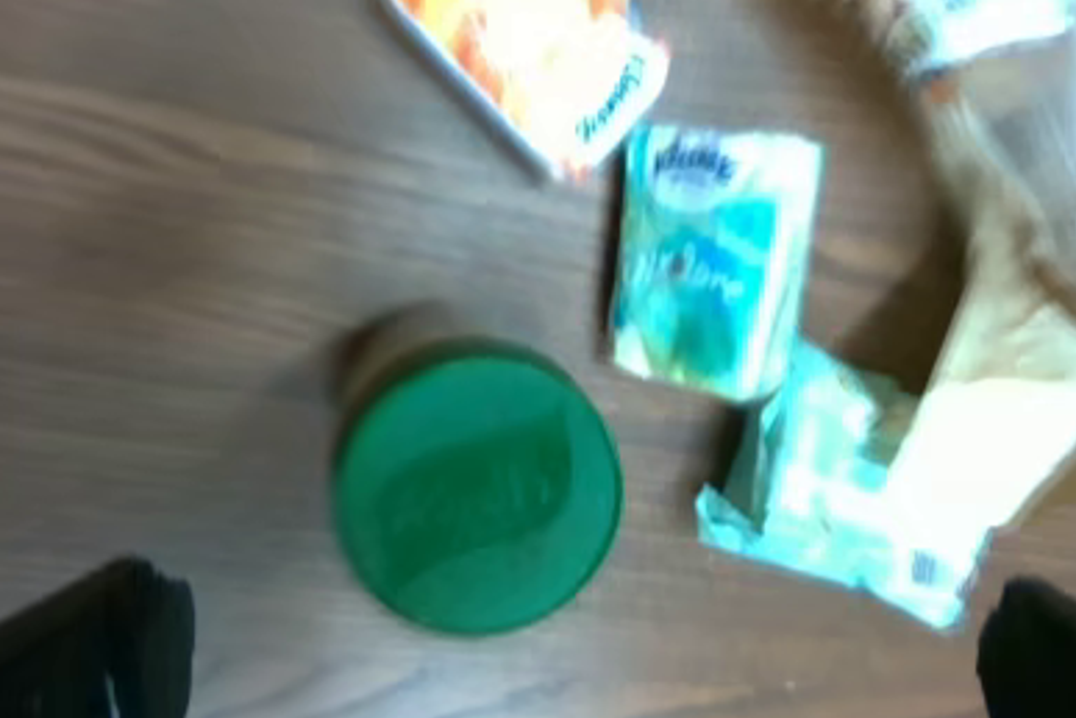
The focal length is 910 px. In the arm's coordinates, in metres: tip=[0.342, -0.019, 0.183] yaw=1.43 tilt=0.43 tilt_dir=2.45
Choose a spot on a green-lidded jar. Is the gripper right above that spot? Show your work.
Green-lidded jar: pixel (479, 485)
Where the gripper would land: (460, 402)
Offset right in the image ≈ 0.005 m
Offset up in the image ≈ -0.020 m
Image right, in the arm's axes = (cos(yaw), sin(yaw)) = (cos(1.43), sin(1.43)) = (0.140, 0.990)
Image up, in the arm's axes = (-sin(yaw), cos(yaw)) = (-0.990, 0.140)
Move = offset right * image right + offset up * image up = 0.005 * (0.140, 0.990) + (-0.020) * (-0.990, 0.140) = (0.021, 0.002) m
New position = tip + move = (0.342, -0.019) + (0.021, 0.002) = (0.363, -0.017) m
Distance to move = sqrt(0.021^2 + 0.002^2) = 0.021 m
Lined up (within 0.02 m)? 0.021 >= 0.02, so no
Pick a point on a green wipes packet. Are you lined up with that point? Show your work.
Green wipes packet: pixel (721, 185)
Where the gripper would land: (460, 402)
Offset right in the image ≈ 0.077 m
Offset up in the image ≈ 0.049 m
Image right, in the arm's axes = (cos(yaw), sin(yaw)) = (cos(1.43), sin(1.43)) = (0.140, 0.990)
Image up, in the arm's axes = (-sin(yaw), cos(yaw)) = (-0.990, 0.140)
Move = offset right * image right + offset up * image up = 0.077 * (0.140, 0.990) + 0.049 * (-0.990, 0.140) = (-0.038, 0.083) m
New position = tip + move = (0.342, -0.019) + (-0.038, 0.083) = (0.304, 0.064) m
Distance to move = sqrt((-0.038)^2 + 0.083^2) = 0.091 m
Lined up (within 0.02 m)? 0.091 >= 0.02, so no
